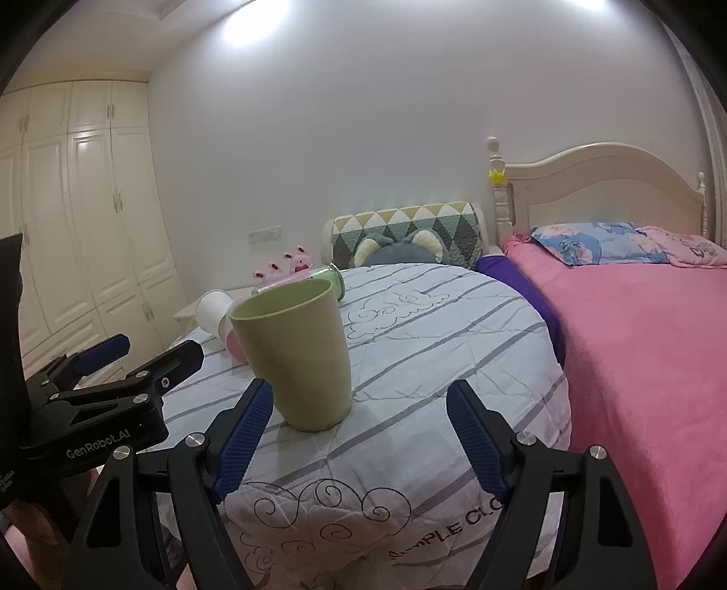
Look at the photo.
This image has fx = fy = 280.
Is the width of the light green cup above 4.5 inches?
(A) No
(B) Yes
A

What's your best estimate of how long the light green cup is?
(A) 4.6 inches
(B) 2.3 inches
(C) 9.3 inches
A

